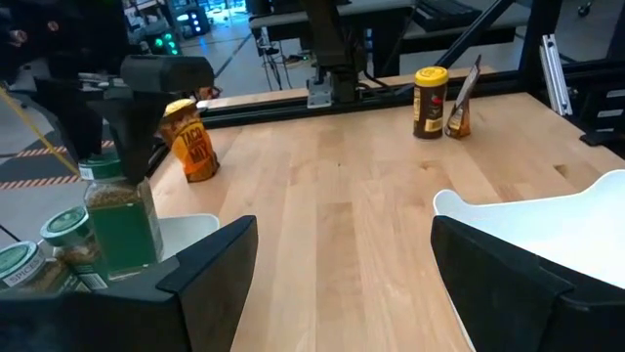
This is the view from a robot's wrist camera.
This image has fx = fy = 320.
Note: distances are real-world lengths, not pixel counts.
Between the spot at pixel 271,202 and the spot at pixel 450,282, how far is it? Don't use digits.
three hundred seventy-five millimetres
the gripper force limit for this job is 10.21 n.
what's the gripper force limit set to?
the gripper force limit is 10.21 n.
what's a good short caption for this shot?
robot workspace with seasoning containers
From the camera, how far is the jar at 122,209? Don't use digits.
two hundred fifty-two millimetres
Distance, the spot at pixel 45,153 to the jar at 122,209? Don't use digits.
three thousand five hundred sixty-six millimetres
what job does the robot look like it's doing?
moving spice jars
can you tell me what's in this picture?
a wooden table seen from a robot's gripper, with green-lidded spice jars and another dark gripper on the left, a yellow-capped container and small bags further back, and a white tray or bin on the right.
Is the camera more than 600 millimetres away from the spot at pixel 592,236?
no
